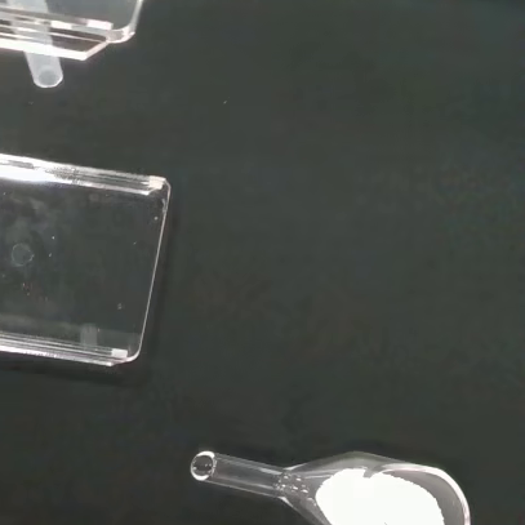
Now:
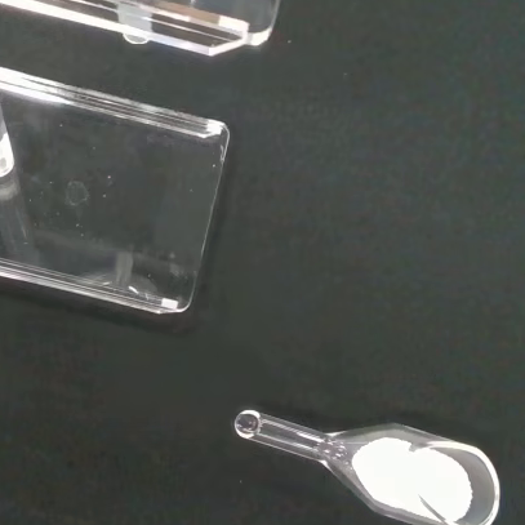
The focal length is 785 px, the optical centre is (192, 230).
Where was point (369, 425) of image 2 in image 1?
[330, 455]
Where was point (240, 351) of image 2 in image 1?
[194, 396]
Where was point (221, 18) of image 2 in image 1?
[89, 21]
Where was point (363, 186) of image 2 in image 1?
[305, 226]
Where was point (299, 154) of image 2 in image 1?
[241, 202]
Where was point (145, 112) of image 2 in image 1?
[87, 175]
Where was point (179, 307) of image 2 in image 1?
[129, 356]
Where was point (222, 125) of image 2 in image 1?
[163, 180]
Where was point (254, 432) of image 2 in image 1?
[209, 473]
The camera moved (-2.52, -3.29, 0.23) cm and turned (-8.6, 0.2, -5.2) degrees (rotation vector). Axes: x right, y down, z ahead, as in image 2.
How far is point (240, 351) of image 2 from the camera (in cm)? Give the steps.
In image 1: (194, 396)
Lens distortion: small
With the camera's turn undone = (194, 396) rotated by (8.6, -0.2, 5.2) degrees = (182, 275)
Parallax in y = 275 - 351 = -76 px
Pixels from centre = 275 - 230 = 45 px
Depth = (focal length · move down - pixels from centre · move ahead) / parallax = (785 · (-3.29) - 45 · 0.23) / (-76) = (-2582.65 - 10.35) / (-76) = -2593 / (-76) = 34.1 cm
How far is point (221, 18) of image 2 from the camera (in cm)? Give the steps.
In image 1: (89, 21)
Lens distortion: small
With the camera's turn undone = (89, 21) rotated by (8.6, -0.2, 5.2) degrees = (106, -121)
Parallax in y = -121 - 18 = -139 px
Pixels from centre = -121 - 230 = -351 px
Depth = (focal length · move down - pixels from centre · move ahead) / parallax = (785 · (-3.29) - (-351) · 0.23) / (-139) = (-2582.65 - (-80.73)) / (-139) = -2501.92 / (-139) = 18.0 cm
